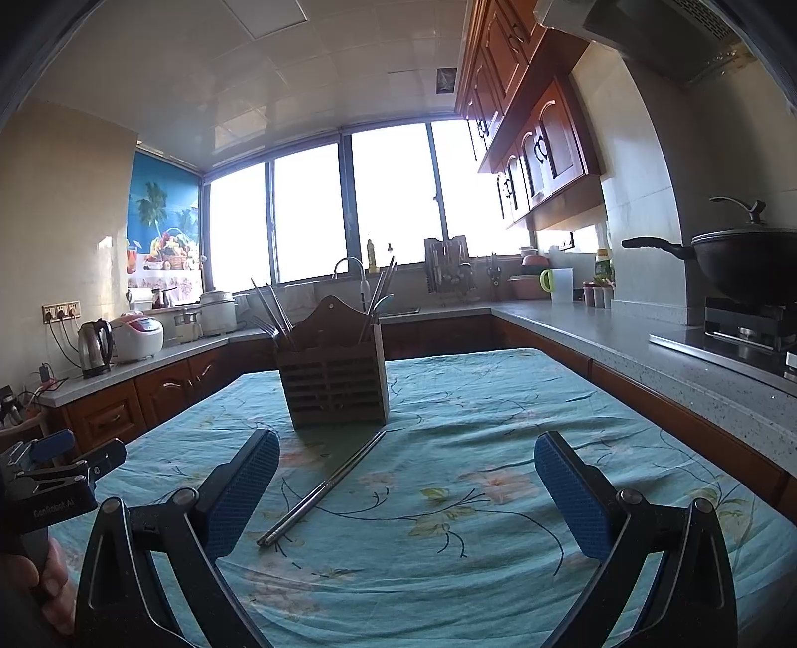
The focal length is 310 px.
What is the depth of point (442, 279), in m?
1.746
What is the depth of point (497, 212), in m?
1.883
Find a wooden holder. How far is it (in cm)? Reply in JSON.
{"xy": [330, 381], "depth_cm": 40.5}
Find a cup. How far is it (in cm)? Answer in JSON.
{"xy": [557, 282], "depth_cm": 123.2}
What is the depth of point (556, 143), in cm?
87.8
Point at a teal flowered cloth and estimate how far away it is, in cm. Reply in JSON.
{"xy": [444, 541], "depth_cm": 18.7}
